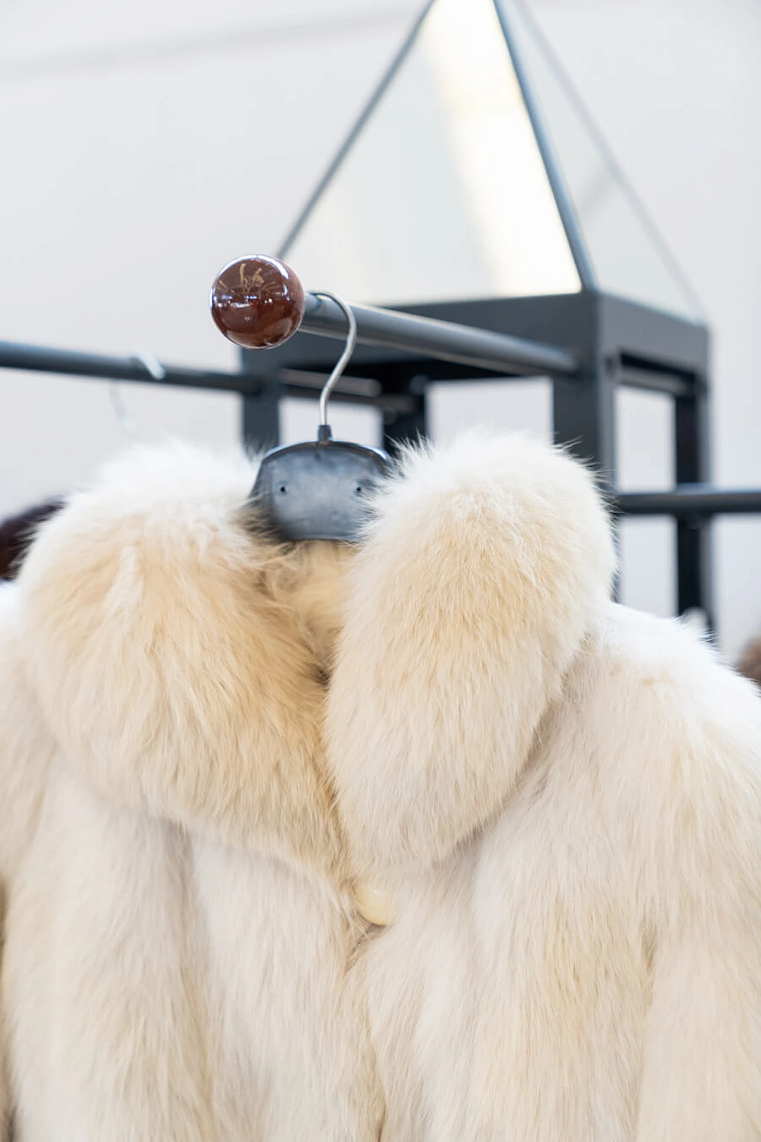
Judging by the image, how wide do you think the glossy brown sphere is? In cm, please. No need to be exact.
Around 6 cm.
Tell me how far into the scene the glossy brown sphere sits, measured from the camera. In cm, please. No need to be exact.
Around 94 cm.
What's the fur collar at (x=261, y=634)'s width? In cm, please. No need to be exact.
Around 39 cm.
